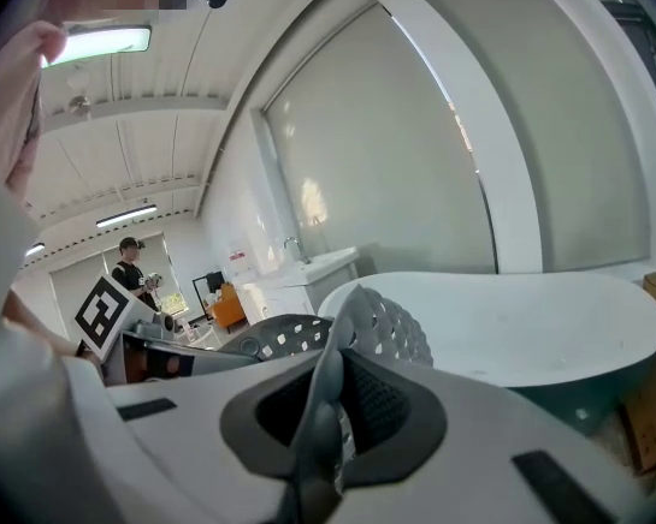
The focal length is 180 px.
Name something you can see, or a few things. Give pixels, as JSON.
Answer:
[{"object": "mat", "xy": [364, 320]}]

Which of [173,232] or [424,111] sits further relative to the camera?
[173,232]

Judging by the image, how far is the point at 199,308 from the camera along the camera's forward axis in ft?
13.70

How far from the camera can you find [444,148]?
790 mm

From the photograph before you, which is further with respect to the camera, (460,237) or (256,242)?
(256,242)

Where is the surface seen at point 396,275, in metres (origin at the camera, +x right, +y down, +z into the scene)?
(0.379, 0.078, 0.968)

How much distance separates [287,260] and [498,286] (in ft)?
5.48

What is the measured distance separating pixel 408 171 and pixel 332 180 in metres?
0.59

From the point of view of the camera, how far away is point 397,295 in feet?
3.02

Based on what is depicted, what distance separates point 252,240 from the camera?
2.26m

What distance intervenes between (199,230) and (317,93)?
4.62 meters

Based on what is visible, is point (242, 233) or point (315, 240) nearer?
point (315, 240)

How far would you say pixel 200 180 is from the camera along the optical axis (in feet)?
9.75

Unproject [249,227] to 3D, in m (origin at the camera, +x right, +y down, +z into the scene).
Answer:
(-0.989, -0.430, 2.199)

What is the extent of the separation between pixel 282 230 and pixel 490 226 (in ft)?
5.30

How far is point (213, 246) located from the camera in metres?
3.90

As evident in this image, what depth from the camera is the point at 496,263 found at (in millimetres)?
784

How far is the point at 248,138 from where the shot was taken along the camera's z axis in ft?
5.53
